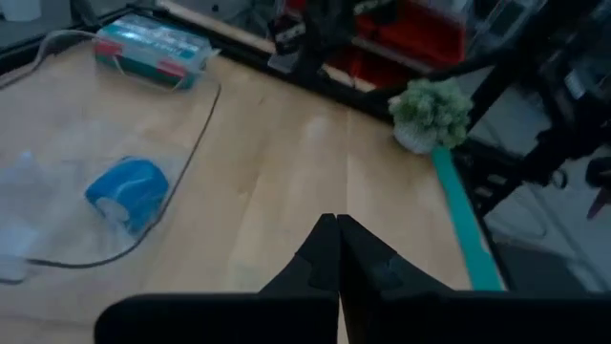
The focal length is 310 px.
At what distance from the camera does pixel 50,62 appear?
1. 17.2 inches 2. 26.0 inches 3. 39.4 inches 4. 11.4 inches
1

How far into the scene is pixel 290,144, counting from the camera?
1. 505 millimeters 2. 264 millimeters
1

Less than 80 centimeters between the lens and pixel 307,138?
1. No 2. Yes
2

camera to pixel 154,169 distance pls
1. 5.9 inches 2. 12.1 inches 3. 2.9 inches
2

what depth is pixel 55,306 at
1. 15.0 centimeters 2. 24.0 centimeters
2

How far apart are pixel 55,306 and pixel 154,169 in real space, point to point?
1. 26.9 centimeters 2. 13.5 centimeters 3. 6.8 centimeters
2

